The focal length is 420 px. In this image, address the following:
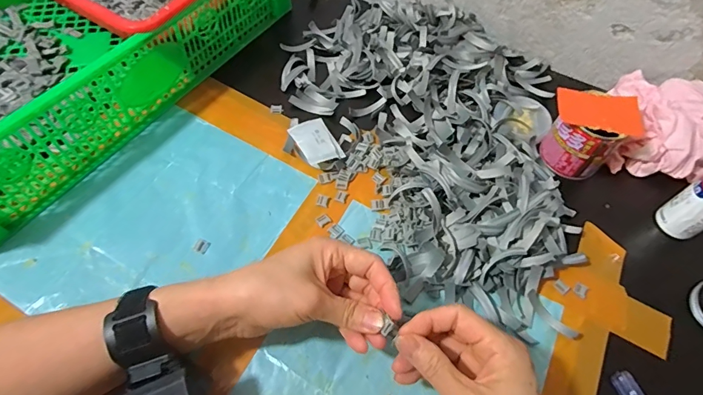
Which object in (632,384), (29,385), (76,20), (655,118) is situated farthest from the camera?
(76,20)

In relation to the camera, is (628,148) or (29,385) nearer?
(29,385)

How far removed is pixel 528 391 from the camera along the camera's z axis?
25.9 cm

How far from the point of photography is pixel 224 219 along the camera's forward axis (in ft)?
1.352

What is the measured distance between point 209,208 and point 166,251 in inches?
2.27

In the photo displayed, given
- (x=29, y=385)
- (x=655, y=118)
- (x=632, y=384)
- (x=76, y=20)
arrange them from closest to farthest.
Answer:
(x=29, y=385)
(x=632, y=384)
(x=655, y=118)
(x=76, y=20)

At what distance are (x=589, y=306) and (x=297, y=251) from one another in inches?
10.95

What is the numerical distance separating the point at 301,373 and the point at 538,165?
1.063 feet

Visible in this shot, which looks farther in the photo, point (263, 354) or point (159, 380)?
point (263, 354)

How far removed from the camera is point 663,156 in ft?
1.464

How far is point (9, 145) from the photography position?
353mm

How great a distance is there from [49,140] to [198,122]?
0.141m

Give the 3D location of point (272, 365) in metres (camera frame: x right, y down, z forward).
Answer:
(-0.065, 0.139, 0.345)

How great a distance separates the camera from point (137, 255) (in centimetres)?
38.4

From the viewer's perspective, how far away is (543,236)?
15.67 inches

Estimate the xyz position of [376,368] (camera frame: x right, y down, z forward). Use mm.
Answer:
(20, 141, 346)

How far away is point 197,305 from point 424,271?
20.2 cm

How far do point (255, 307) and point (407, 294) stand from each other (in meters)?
0.151

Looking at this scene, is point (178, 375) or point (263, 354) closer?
point (178, 375)

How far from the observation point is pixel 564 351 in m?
0.362

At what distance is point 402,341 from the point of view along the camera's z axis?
29.0 cm

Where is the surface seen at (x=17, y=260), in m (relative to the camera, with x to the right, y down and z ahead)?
(-0.301, 0.057, 0.377)

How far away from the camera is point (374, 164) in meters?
0.452
